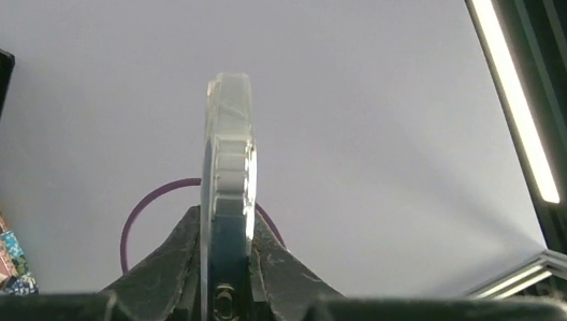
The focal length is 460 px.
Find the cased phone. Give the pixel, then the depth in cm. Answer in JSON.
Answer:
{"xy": [228, 164], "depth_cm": 10.0}

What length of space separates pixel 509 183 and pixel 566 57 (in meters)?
1.604

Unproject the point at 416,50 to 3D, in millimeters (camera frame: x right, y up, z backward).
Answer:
(234, 197, -855)

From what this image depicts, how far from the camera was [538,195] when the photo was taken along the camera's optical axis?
9.217 ft

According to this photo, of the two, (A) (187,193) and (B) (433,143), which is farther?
(B) (433,143)

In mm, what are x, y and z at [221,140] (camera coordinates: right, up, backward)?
(-14, 5, -103)

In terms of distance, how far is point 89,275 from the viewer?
2.516 feet

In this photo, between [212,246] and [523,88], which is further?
[523,88]

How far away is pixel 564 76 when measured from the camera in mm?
2357

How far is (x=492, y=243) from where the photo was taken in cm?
92.4

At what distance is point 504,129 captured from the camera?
35.67 inches

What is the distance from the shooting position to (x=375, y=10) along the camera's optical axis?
83.3cm

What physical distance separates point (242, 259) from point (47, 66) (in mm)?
756

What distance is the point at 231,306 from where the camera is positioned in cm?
9.8

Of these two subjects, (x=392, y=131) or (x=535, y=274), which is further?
(x=535, y=274)

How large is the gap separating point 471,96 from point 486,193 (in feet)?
0.611

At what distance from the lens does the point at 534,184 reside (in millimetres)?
2795

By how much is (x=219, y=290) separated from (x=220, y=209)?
0.017m
